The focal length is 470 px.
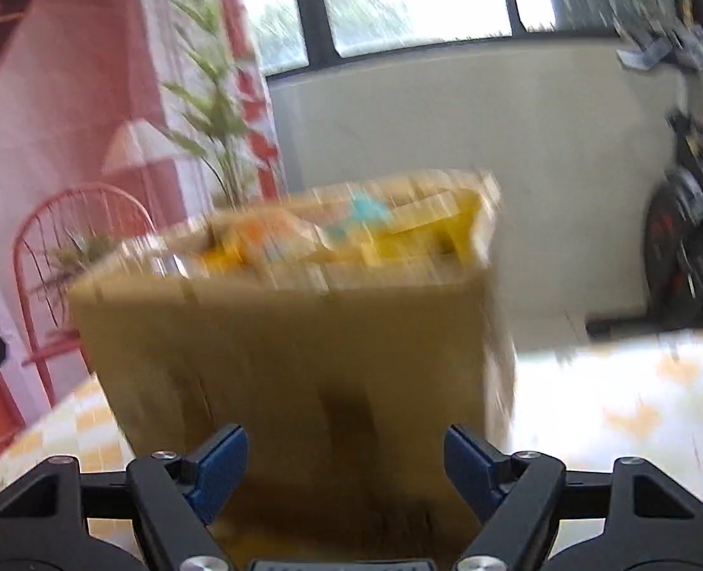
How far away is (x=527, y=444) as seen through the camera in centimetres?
37.4

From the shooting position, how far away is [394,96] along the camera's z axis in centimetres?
154.9

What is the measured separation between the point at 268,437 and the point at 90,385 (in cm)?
50.8

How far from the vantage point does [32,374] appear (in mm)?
928

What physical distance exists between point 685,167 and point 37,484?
56.78 inches

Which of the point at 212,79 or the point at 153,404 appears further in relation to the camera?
the point at 212,79

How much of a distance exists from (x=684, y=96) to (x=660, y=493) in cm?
135.4

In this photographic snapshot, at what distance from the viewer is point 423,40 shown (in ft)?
5.183

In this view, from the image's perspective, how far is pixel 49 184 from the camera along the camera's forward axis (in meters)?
0.944

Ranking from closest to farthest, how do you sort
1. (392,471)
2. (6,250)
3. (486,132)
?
(392,471) < (6,250) < (486,132)

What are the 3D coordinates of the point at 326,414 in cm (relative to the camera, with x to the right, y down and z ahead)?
(-1.4, 7.1, 25.5)

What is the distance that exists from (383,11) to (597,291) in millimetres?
1322

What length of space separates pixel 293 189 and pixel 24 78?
105.9 cm

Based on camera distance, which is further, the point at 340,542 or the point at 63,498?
the point at 340,542

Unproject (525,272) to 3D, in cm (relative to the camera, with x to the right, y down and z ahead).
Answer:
(63.7, -5.5, 165.9)

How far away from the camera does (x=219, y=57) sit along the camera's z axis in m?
1.286

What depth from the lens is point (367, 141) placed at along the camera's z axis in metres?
1.620

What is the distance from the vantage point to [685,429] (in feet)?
1.082

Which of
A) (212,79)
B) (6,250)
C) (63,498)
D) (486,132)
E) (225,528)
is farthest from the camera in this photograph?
(486,132)

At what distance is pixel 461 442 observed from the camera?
0.376 feet

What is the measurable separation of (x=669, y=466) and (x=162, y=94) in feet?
4.382

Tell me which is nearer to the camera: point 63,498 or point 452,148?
point 63,498

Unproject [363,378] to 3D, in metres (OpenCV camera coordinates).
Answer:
(0.006, 0.047, 0.237)
